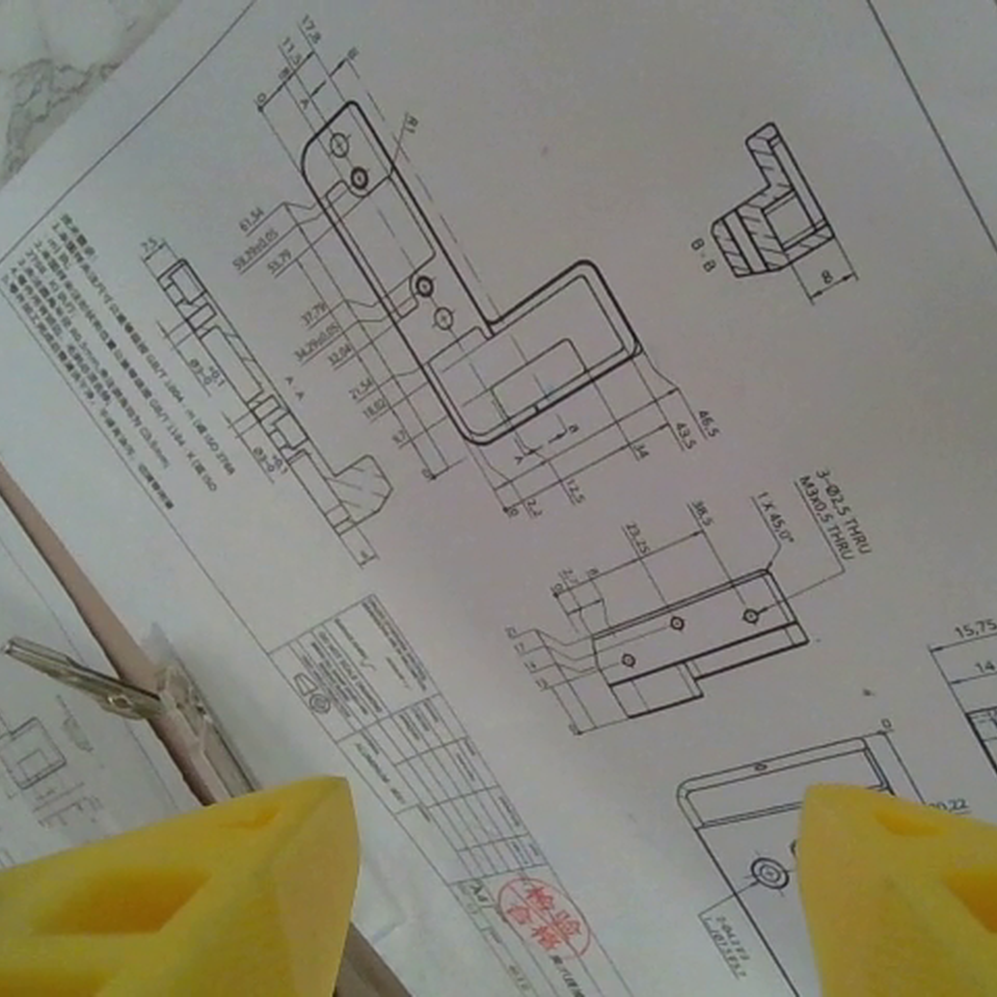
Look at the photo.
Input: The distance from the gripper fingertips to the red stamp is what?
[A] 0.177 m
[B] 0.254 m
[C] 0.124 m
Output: C
